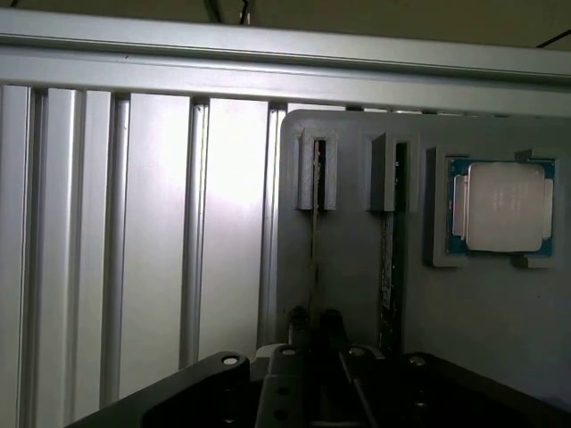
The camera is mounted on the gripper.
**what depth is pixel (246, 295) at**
18 centimeters.

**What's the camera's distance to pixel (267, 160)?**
18 centimeters.

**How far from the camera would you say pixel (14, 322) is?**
17 centimeters.

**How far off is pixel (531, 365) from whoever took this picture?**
18 centimeters.

